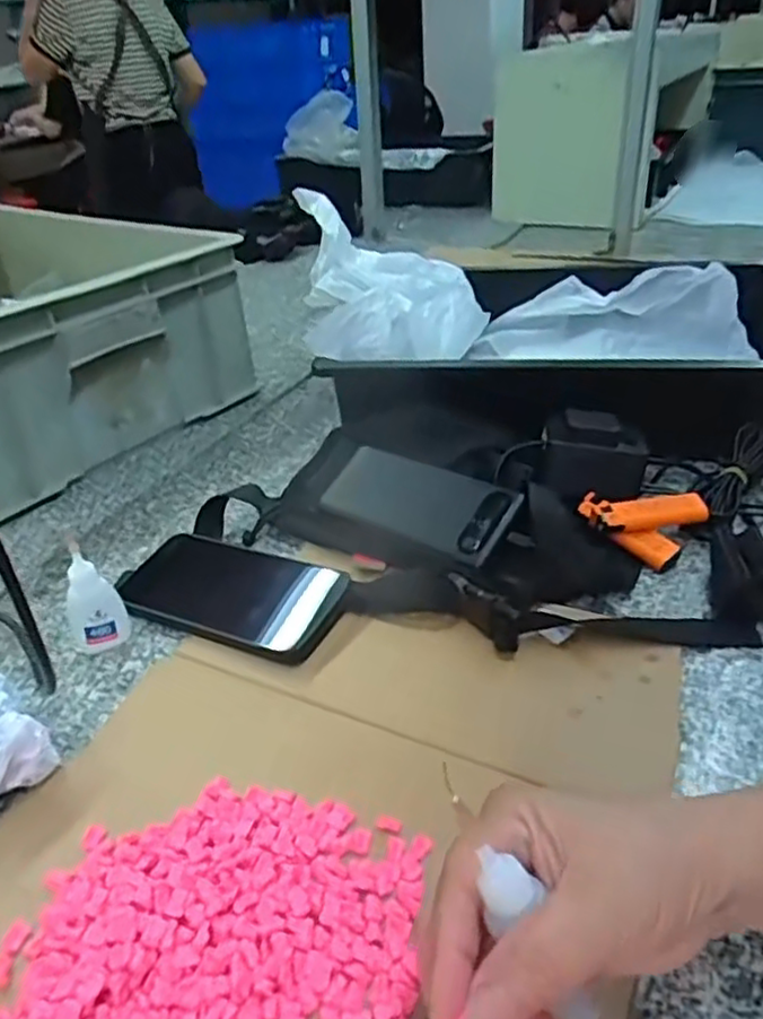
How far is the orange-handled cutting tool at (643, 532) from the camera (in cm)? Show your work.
Edges: (577, 510), (710, 511)
Actual span across the view ≈ 9.7 cm
Apparent span = √((710 − 577)² + (511 − 510)²) = 133 px
Focal length ≈ 740 px
Distance = focal length × actual span ÷ apparent span = 740 × 9.7 ÷ 133 = 54.0 cm
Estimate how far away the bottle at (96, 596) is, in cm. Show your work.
Edges: (67, 538), (111, 649)
Actual span across the view ≈ 7.7 cm
Apparent span = √((111 − 67)² + (649 − 538)²) = 119 px
Distance = focal length × actual span ÷ apparent span = 740 × 7.7 ÷ 119 = 47.9 cm
